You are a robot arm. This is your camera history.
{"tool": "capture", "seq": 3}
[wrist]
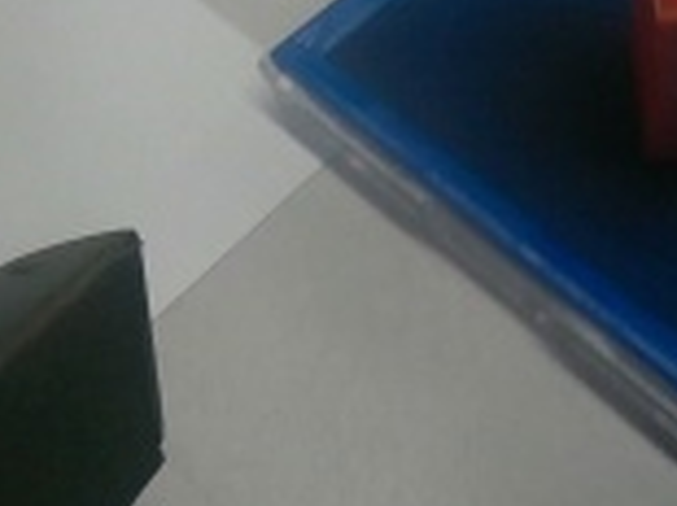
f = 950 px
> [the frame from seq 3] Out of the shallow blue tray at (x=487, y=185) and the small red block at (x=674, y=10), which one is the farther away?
the shallow blue tray
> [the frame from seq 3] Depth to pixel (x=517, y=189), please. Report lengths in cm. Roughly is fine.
18 cm
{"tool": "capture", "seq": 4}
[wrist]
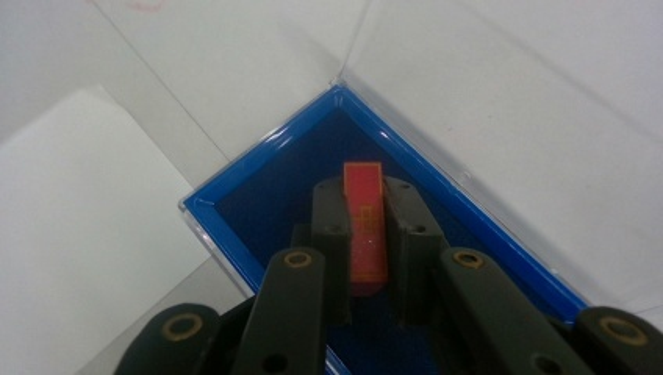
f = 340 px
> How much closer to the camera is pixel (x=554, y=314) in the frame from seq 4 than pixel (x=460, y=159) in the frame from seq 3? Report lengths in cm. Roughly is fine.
6 cm
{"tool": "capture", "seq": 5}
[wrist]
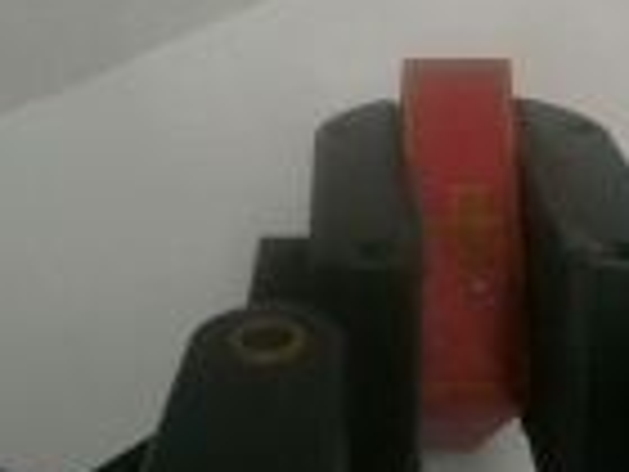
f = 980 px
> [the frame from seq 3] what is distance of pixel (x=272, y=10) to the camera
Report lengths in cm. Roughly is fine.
23 cm
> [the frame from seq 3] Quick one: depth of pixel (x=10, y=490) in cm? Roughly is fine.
8 cm
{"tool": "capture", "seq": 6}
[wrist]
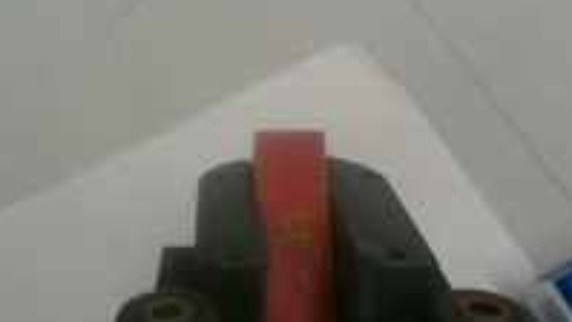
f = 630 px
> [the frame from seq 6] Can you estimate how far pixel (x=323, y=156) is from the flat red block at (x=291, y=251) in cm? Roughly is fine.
2 cm
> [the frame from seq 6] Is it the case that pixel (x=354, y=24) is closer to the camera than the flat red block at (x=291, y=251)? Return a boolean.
false
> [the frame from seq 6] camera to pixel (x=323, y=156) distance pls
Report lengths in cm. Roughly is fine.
10 cm
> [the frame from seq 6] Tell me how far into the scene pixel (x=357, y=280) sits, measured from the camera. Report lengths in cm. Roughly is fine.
8 cm
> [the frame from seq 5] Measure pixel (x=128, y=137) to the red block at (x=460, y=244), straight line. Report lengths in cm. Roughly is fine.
7 cm
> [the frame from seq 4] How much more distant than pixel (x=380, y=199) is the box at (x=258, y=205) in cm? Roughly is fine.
3 cm
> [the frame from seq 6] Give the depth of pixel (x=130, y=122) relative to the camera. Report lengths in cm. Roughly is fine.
18 cm
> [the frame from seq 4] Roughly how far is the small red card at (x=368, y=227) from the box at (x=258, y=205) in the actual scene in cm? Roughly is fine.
5 cm
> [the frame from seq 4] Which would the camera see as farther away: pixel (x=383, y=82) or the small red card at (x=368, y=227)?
pixel (x=383, y=82)
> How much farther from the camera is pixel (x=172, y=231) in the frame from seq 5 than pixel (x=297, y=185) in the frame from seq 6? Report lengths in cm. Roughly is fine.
4 cm
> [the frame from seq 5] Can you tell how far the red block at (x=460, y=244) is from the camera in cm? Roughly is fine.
9 cm
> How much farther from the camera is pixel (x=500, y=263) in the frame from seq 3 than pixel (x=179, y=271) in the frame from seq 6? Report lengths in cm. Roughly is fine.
9 cm
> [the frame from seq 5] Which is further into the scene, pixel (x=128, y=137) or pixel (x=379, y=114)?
pixel (x=128, y=137)
